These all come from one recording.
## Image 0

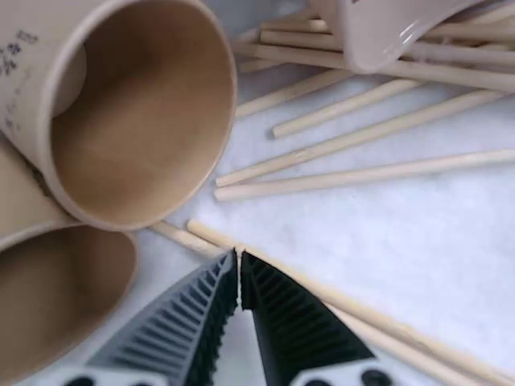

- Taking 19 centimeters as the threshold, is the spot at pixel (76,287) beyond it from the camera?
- No.
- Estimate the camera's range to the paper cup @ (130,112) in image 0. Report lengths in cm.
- 15.9 centimeters.
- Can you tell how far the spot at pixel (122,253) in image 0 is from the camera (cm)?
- 14.4 centimeters.
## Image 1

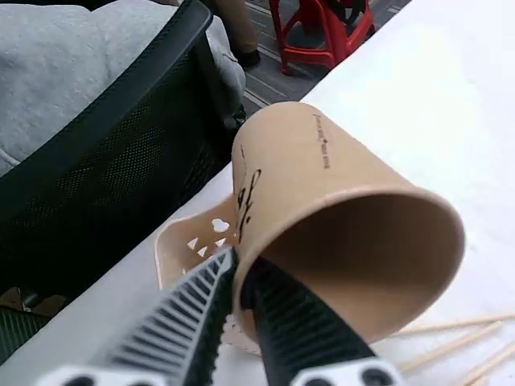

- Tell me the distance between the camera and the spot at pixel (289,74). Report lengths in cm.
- 138.6 centimeters.
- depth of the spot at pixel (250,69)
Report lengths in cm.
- 147.7 centimeters.
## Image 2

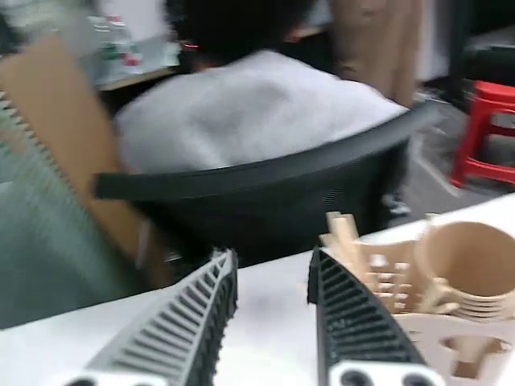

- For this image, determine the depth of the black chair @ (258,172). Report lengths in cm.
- 45.0 centimeters.
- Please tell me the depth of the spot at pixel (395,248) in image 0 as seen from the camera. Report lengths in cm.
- 13.8 centimeters.
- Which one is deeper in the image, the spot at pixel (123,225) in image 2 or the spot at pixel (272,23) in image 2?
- The spot at pixel (123,225) in image 2.
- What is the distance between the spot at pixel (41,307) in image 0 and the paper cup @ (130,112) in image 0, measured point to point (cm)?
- 8.7 centimeters.
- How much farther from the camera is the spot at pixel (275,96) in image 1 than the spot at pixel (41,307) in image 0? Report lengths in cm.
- 121.1 centimeters.
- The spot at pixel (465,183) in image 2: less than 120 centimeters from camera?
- No.
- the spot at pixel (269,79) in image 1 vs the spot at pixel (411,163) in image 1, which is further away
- The spot at pixel (269,79) in image 1.
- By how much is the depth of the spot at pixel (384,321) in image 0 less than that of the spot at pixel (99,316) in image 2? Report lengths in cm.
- 40.4 centimeters.
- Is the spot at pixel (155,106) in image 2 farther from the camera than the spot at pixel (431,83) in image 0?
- Yes.
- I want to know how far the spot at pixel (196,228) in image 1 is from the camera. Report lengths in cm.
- 25.8 centimeters.
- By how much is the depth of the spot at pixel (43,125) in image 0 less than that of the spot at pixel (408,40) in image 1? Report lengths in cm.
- 39.5 centimeters.
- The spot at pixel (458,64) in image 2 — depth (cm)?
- 214.8 centimeters.
